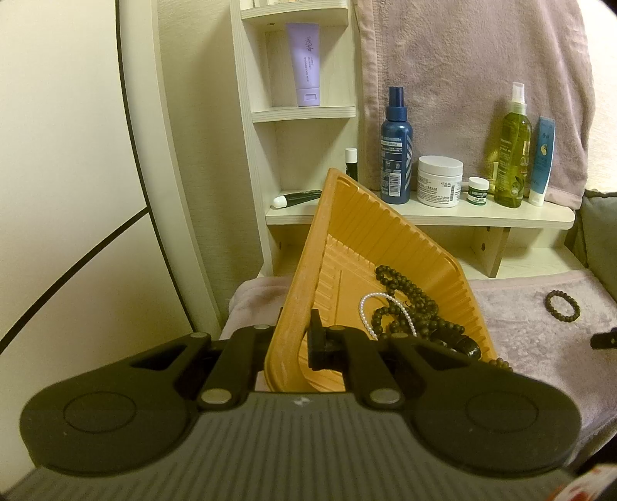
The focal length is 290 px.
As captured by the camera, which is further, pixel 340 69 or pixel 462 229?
pixel 462 229

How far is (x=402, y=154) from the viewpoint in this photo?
325mm

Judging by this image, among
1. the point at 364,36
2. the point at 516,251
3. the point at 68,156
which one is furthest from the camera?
the point at 516,251

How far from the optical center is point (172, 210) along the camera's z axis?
437 millimetres

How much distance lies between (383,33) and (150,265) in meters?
0.50

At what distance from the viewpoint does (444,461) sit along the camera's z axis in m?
0.04

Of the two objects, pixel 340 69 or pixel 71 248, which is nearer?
pixel 71 248

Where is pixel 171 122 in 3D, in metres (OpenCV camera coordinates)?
(-0.206, -0.193, 0.398)

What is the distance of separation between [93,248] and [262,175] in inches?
9.96

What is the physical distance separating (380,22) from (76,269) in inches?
19.95

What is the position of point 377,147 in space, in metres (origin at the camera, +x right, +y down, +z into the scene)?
(0.103, -0.132, 0.367)

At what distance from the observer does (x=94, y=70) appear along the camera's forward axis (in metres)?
0.27

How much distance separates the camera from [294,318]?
0.11 metres

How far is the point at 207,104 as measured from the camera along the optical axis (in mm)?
384

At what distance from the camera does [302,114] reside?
0.962 ft

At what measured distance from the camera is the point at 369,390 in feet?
0.20

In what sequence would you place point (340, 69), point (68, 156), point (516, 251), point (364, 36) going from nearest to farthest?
point (68, 156) < point (364, 36) < point (340, 69) < point (516, 251)

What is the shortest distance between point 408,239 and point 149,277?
403 mm

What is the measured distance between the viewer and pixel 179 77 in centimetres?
36.2

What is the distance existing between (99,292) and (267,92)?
1.174 ft

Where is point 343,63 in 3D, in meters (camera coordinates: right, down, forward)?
(0.056, -0.244, 0.333)

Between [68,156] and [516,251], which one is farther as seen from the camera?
[516,251]

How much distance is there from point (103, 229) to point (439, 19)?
0.54 metres
